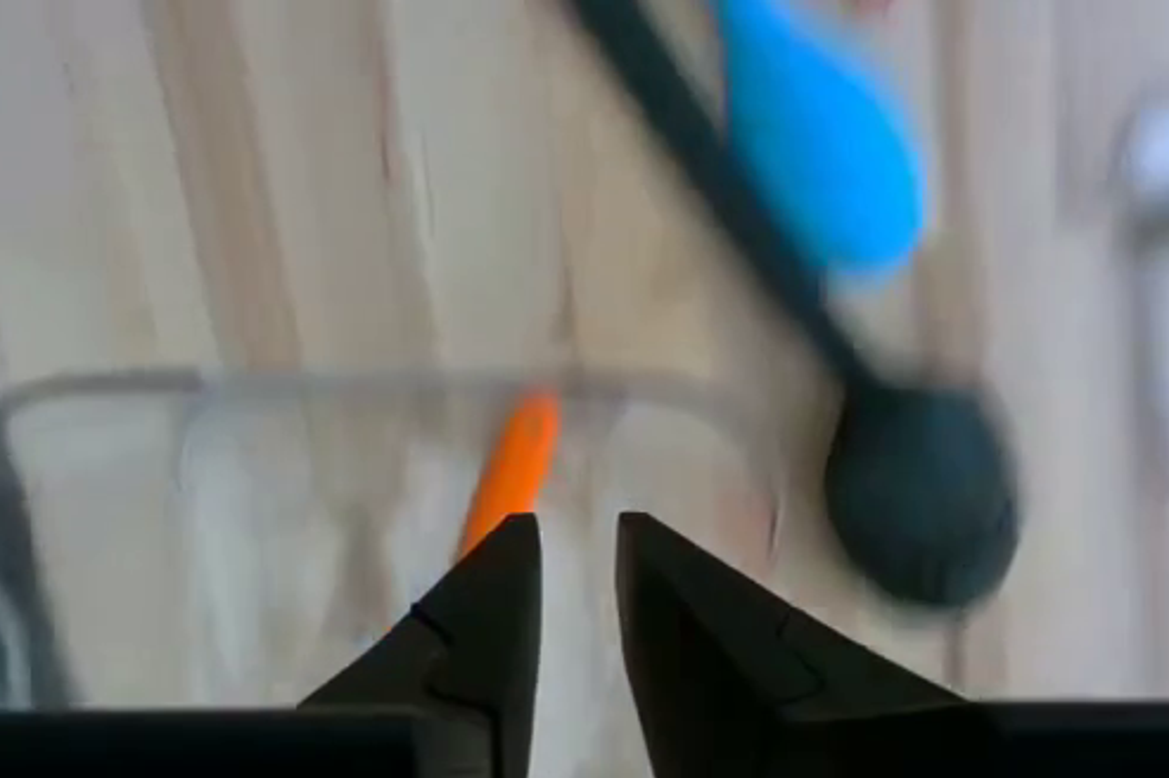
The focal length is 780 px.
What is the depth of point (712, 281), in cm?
25.9
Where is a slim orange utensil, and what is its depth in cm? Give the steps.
Pixel: (515, 473)
Opposite edges: (484, 467), (539, 490)
Size in the image = √((539 - 484)² + (490 - 467)²) = 60 px
Physical size ≈ 2.0 cm
Distance from the camera = focal length · physical size / size in the image = 780 · 2.0 / 60 = 26.0 cm
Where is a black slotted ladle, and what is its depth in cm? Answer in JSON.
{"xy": [921, 499], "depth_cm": 24.9}
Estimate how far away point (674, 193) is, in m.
0.25
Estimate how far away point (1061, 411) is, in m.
0.28
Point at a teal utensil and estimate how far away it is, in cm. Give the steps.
Pixel: (821, 143)
Opposite edges: (744, 168), (883, 90)
Size in the image = √((883 - 744)² + (168 - 90)²) = 159 px
Physical size ≈ 5.4 cm
Distance from the camera = focal length · physical size / size in the image = 780 · 5.4 / 159 = 26.5 cm
